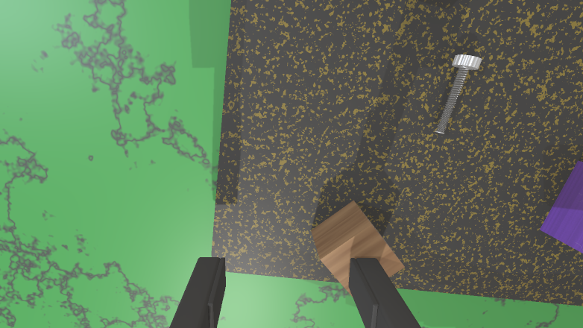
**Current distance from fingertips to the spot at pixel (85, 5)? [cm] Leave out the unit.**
16.8

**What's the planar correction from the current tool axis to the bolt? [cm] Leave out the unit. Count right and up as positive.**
8.9, 9.9

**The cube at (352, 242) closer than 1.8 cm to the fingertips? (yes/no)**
No.

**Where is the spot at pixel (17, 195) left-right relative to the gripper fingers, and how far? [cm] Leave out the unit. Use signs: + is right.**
-15.8

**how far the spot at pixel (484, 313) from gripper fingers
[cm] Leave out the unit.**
15.5

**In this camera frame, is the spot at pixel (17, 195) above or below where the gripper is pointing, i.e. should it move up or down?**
up

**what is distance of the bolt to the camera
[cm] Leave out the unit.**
15.7

